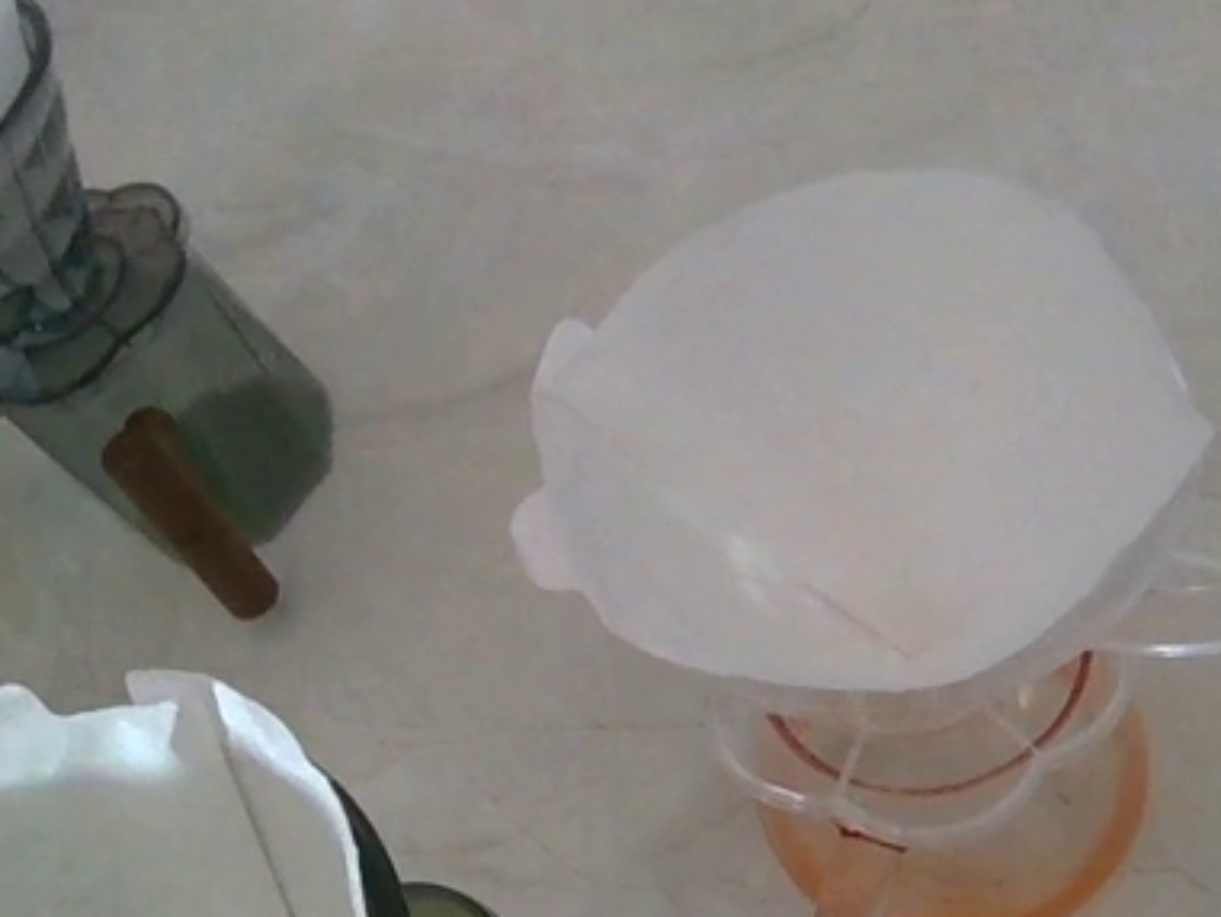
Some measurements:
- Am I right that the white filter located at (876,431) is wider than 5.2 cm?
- Yes
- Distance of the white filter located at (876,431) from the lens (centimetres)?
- 23.0 cm
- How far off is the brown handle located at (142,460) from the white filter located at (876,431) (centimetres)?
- 24.9 cm
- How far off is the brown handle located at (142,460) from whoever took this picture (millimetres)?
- 383 mm
